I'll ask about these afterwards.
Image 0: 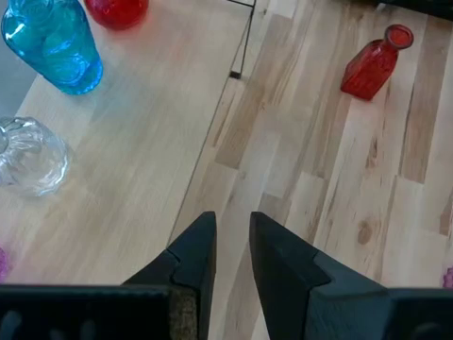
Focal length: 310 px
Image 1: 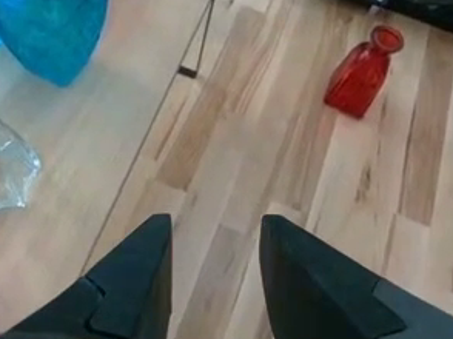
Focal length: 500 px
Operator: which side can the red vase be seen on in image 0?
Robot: right
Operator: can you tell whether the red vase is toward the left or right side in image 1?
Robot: right
